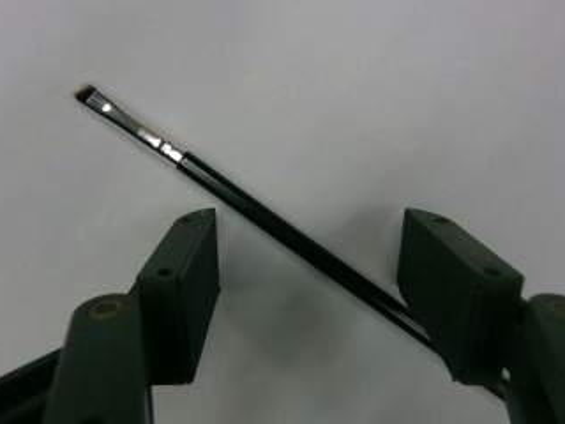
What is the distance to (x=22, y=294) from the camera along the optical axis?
0.112 metres

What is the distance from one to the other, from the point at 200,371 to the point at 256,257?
0.038 m

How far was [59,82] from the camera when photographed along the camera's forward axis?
4.34 inches

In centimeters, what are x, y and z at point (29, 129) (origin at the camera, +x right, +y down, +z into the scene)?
(-7.4, -2.4, 11.1)

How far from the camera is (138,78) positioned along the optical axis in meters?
0.110

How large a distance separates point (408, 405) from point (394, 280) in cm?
3.8

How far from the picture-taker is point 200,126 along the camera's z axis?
11.1 cm

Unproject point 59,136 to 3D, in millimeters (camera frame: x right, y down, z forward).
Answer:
(-65, -22, 111)

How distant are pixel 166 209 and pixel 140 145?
20 millimetres

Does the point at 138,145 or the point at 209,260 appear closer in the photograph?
the point at 209,260

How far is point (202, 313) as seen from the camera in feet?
0.256

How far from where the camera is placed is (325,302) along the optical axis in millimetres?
113

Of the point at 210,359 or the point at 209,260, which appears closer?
the point at 209,260

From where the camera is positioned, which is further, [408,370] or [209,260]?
[408,370]

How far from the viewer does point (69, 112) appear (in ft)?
0.363

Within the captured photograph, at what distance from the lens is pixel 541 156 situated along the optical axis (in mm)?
112

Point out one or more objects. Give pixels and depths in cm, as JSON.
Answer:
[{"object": "thin black brush", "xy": [258, 212], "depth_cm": 11.2}]

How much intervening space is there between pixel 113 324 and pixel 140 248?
5.5cm
